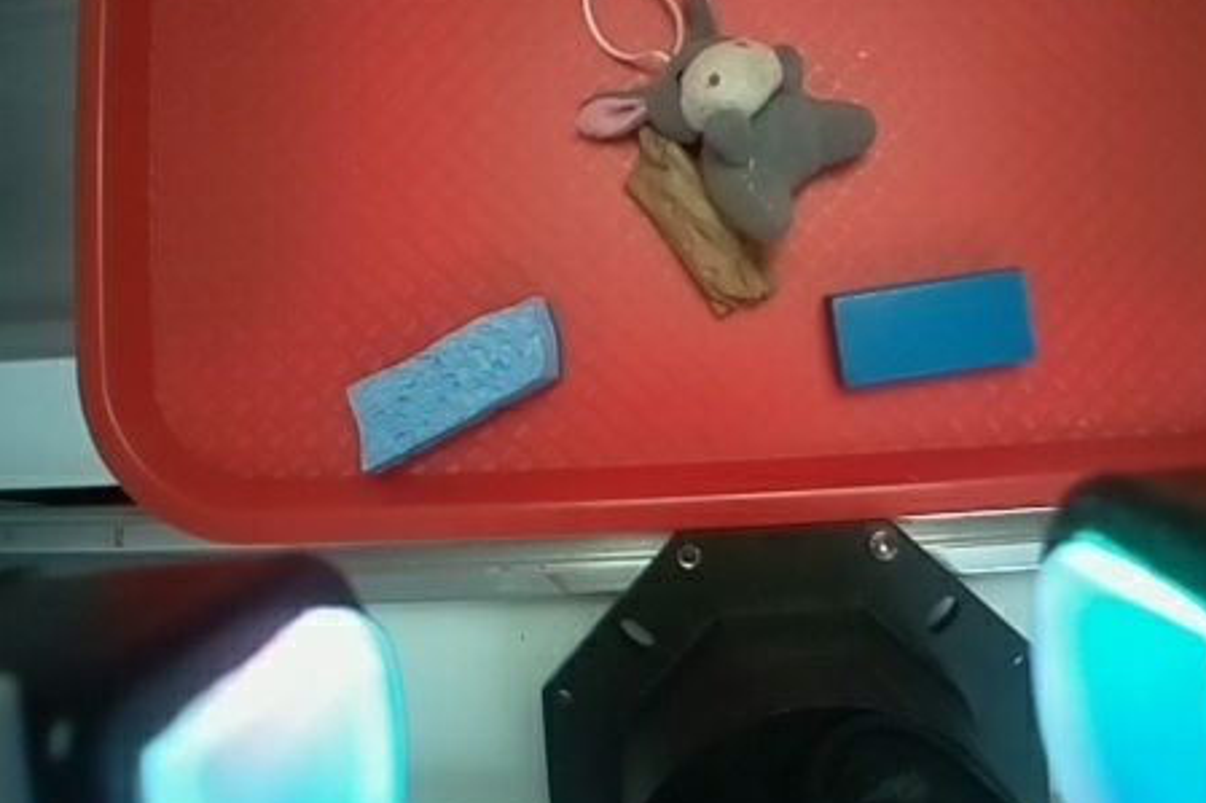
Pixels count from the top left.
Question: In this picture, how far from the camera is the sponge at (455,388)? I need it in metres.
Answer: About 0.269 metres from the camera.

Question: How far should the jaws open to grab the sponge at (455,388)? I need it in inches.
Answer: It measures about 1.1 inches.

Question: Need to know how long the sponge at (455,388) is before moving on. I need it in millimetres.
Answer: Best guess, 68 millimetres.

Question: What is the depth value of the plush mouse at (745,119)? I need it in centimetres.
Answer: I'd say 26.4 centimetres.

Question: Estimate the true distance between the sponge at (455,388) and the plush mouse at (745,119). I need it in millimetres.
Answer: roughly 119 millimetres

